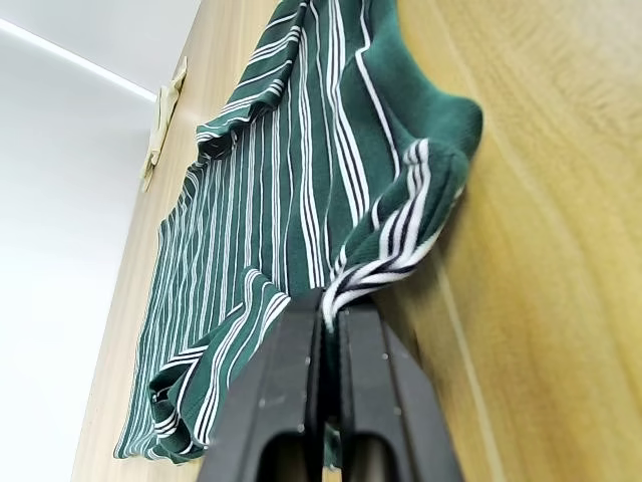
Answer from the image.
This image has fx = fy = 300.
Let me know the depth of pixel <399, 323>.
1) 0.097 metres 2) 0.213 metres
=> 1)
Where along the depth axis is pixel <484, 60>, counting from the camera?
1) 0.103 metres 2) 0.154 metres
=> 1)
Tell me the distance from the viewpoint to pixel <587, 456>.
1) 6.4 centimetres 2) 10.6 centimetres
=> 1)
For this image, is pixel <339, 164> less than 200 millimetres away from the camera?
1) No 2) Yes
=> 2)
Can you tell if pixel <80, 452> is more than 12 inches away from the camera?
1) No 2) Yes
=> 2)
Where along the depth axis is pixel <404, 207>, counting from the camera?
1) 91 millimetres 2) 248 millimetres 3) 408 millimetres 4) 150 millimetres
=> 1)
